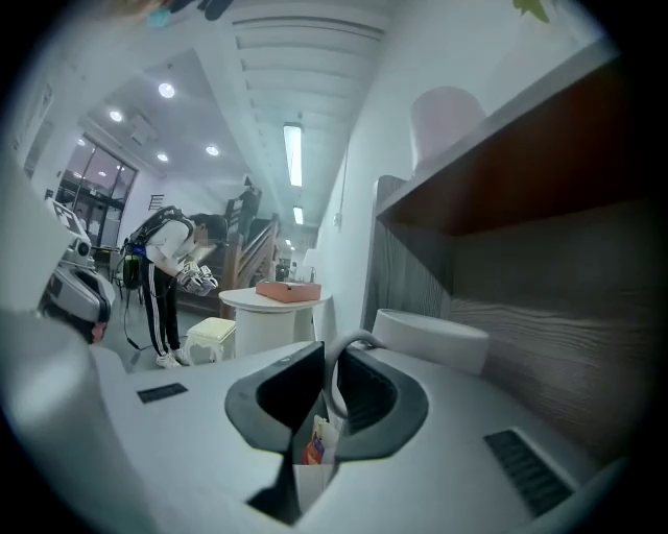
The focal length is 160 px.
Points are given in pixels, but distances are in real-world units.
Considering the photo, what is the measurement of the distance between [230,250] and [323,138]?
83.61 inches

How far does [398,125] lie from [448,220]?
19.88 inches

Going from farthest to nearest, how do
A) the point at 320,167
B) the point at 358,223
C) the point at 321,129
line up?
1. the point at 320,167
2. the point at 321,129
3. the point at 358,223

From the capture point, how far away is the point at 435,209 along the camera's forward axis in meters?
0.13

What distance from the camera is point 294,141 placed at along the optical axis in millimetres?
1551

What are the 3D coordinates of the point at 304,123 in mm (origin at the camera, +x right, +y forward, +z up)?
(-383, 1600, 1822)

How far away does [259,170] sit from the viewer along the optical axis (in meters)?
2.57

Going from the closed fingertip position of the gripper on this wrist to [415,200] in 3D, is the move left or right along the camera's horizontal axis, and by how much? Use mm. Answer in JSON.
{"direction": "right", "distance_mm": 81}

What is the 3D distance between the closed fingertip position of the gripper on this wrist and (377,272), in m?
0.10

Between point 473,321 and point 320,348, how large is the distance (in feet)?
0.62

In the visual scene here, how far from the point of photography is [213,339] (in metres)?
0.86

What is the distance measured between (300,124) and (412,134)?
1895 mm

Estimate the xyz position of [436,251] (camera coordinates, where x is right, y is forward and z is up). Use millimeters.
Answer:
(141, 194, 19)

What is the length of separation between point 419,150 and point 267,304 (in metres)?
0.69

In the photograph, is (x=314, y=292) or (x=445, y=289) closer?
(x=445, y=289)

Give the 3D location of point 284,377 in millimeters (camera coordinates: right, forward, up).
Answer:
(-22, 61, -51)

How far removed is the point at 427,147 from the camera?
0.10m

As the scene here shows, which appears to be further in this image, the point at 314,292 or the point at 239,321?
the point at 314,292

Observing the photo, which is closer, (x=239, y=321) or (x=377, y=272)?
(x=377, y=272)

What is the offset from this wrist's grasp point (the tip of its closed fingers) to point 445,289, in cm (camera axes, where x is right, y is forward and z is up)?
(16.5, 9.0, 1.9)

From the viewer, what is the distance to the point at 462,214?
0.423 ft

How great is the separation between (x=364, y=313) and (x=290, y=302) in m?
0.59

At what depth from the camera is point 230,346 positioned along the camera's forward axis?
38.65 inches

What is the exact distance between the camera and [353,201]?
3.256 feet

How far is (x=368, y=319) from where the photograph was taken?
176mm

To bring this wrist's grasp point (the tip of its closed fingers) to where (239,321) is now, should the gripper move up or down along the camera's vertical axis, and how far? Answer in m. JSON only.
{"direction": "down", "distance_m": 0.209}

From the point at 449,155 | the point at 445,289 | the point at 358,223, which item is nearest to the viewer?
the point at 449,155
